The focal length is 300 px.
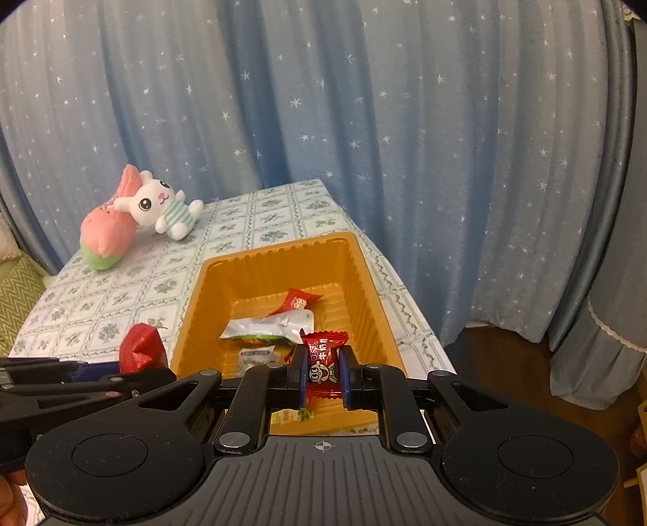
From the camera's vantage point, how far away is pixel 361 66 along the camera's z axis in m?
0.65

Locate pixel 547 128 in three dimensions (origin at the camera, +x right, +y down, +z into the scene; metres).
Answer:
(0.696, -0.469, 0.656)

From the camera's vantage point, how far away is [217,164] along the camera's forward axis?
2.540ft

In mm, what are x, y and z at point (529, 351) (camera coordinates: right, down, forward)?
(915, 313, 1086)

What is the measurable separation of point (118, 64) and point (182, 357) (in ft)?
3.08

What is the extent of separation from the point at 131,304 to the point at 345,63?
0.76m

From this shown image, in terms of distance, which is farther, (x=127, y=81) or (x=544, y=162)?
(x=544, y=162)

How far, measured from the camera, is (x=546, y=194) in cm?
77.7

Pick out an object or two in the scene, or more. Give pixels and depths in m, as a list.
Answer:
- small red candy (324,356): 0.134 m
- pale flat packet (257,356): 0.313 m

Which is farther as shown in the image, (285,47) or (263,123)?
(263,123)

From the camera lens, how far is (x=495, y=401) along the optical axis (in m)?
0.07

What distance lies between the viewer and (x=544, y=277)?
0.93m

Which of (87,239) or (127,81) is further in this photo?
(127,81)

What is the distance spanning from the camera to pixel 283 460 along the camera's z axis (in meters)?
0.05

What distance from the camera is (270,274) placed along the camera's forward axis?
417 mm

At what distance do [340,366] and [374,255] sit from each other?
36.1 cm

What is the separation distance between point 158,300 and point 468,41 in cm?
90.6

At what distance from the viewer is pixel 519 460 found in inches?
1.70
